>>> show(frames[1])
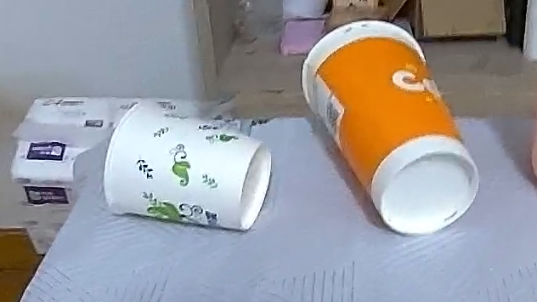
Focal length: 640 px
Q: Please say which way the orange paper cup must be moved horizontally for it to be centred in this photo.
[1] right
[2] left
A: [2] left
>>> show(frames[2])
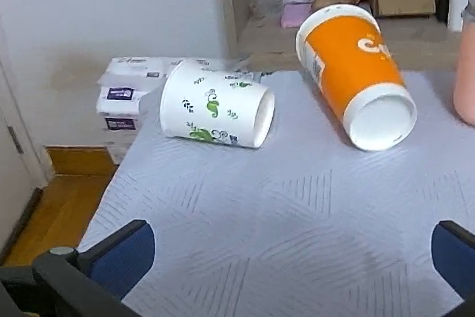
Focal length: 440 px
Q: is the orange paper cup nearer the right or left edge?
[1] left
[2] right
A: [2] right
